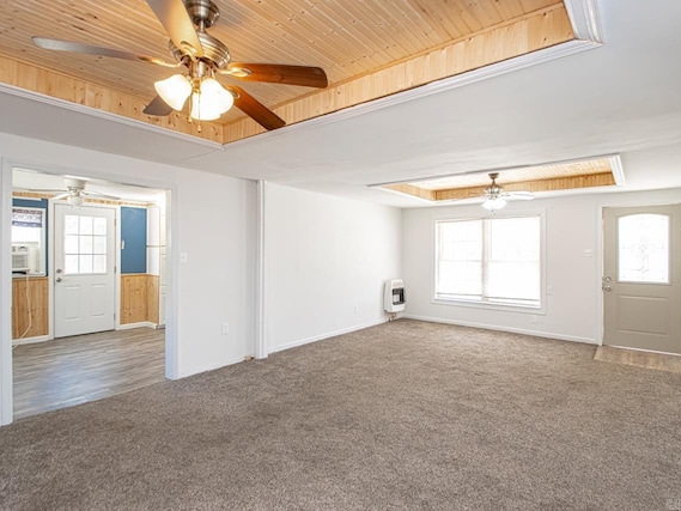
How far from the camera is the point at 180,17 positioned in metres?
1.38

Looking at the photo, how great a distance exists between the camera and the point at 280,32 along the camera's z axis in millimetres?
2024

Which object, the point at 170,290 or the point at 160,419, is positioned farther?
the point at 170,290

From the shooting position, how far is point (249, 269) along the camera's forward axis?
16.1 feet

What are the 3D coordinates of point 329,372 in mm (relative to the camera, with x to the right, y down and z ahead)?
(-120, 1332, 4337)

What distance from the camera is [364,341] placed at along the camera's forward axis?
5814 mm

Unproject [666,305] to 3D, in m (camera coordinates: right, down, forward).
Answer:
(4.47, 0.69, 5.20)

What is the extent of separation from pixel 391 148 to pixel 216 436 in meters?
2.70

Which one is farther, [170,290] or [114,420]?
[170,290]

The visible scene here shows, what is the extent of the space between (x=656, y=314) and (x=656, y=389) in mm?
1981

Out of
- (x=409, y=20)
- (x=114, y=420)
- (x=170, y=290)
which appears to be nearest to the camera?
(x=409, y=20)

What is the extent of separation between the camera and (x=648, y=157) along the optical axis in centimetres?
355

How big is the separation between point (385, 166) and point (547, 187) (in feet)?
9.96

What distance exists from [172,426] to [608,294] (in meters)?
5.96

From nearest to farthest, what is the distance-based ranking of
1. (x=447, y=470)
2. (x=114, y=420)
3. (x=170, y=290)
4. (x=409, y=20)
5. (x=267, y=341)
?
(x=409, y=20), (x=447, y=470), (x=114, y=420), (x=170, y=290), (x=267, y=341)

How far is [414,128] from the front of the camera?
2781 millimetres

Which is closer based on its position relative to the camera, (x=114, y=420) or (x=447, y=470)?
(x=447, y=470)

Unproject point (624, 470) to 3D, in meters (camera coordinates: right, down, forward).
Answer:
(1.79, 1.36, 2.39)

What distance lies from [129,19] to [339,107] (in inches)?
49.5

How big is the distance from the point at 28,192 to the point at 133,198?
1.38 meters

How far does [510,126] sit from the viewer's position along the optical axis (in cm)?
271

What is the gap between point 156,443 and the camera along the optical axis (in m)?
2.74

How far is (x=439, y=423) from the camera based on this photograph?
307 centimetres
